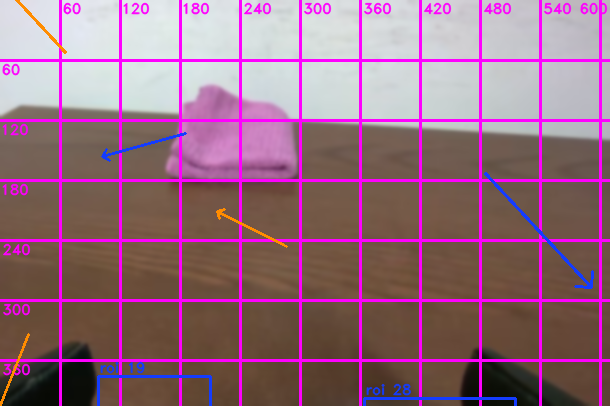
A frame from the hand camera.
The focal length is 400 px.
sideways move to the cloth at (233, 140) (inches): left: 2.1
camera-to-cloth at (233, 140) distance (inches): 19.5
